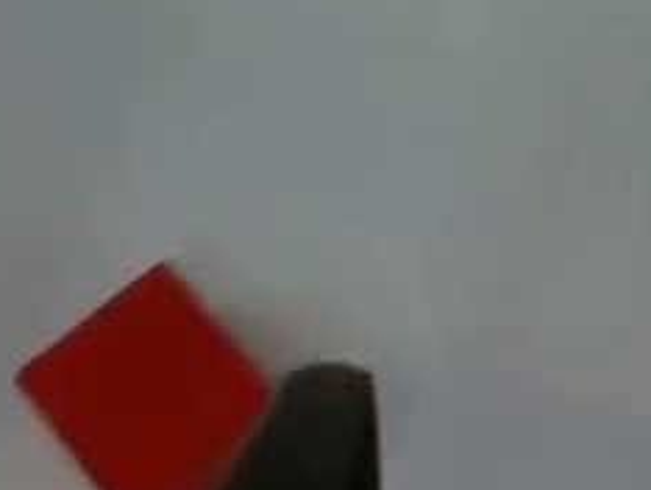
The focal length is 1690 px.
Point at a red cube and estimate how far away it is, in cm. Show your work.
Pixel: (154, 399)
Edge pixels: (85, 466), (238, 345)
Span in the image = √((238 - 85)² + (466 - 345)²) = 195 px
Actual span ≈ 4.6 cm
Depth = focal length · actual span / span in the image = 1690 · 4.6 / 195 = 39.9 cm
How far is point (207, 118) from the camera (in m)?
0.513
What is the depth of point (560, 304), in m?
0.478
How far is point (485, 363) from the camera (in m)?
0.472
